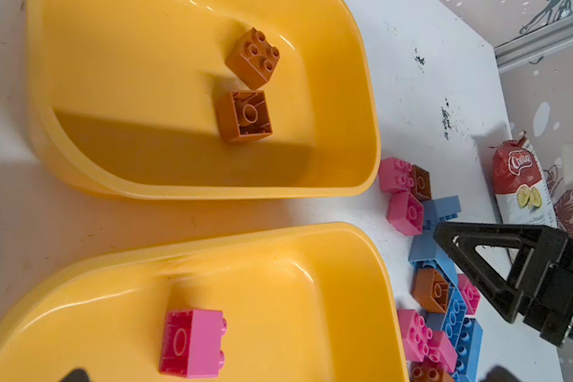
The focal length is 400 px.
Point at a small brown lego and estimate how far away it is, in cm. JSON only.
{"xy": [254, 57], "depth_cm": 30.2}
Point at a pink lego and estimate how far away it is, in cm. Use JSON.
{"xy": [195, 328], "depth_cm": 21.1}
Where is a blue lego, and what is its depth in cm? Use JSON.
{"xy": [467, 346], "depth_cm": 41.4}
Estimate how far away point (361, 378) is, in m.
0.291
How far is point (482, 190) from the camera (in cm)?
61.5
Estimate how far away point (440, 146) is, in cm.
54.8
